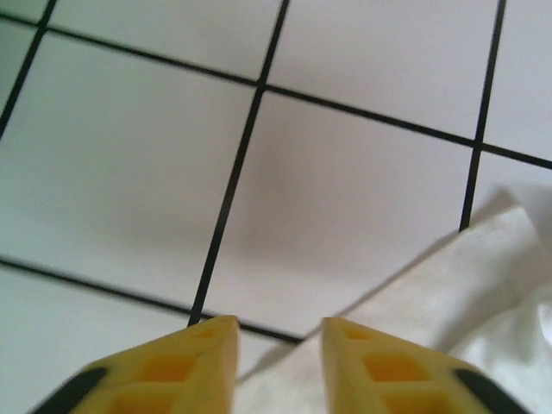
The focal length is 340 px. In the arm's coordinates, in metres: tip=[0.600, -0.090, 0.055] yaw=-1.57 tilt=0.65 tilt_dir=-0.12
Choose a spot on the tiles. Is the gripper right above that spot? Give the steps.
Tiles: at (345, 190)
Where the gripper would land: (269, 314)
Error right in the picture ≈ 0.032 m
Error up in the picture ≈ 0.050 m
Picture right, in the arm's axes = (cos(yaw), sin(yaw)) = (cos(-1.57), sin(-1.57)) = (0.001, -1.000)
Picture up, in the arm's axes = (-sin(yaw), cos(yaw)) = (1.000, 0.001)
Move = error right × picture right + error up × picture up = 0.032 × (0.001, -1.000) + 0.050 × (1.000, 0.001) = (0.050, -0.032) m
New position = tip + move = (0.600, -0.090) + (0.050, -0.032) = (0.650, -0.122) m
Length of the move = √(0.050² + (-0.032)²) = 0.059 m
Lined up (within 0.02 m)? 0.059 ≥ 0.02, so no
